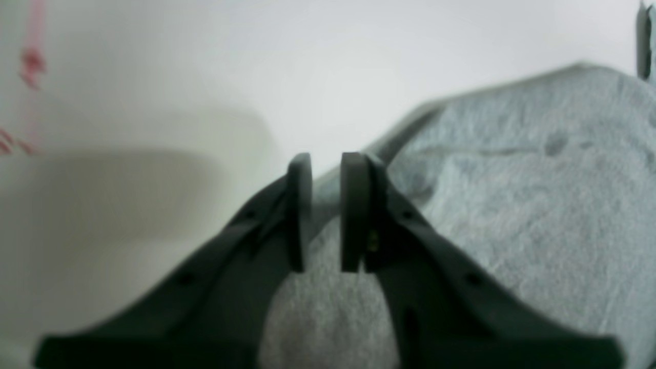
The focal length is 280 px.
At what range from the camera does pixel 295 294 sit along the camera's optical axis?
5.66 inches

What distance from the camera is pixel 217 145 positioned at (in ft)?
0.47

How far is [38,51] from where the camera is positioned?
0.12 meters

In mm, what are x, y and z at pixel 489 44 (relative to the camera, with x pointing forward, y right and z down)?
(194, 109, -100)

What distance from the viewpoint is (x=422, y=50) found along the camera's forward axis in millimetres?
178

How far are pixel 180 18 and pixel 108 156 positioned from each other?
7.8cm

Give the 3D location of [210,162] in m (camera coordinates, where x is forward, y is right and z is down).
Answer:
(0.141, -0.062, -0.013)

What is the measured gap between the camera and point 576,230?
203 millimetres

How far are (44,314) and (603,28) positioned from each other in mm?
421

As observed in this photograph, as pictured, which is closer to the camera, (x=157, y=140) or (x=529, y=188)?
(x=157, y=140)

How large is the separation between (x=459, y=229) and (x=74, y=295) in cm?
20.4

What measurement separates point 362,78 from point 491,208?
118 mm

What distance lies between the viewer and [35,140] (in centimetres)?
12.3

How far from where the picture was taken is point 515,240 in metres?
0.19

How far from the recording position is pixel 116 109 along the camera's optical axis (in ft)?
0.43

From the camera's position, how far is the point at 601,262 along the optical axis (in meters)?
0.21

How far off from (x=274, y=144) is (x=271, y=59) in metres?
0.05

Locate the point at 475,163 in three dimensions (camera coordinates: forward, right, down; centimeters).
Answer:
(17.9, 9.2, -1.5)

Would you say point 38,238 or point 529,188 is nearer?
point 38,238

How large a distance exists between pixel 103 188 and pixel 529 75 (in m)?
0.27

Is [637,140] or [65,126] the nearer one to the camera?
[65,126]
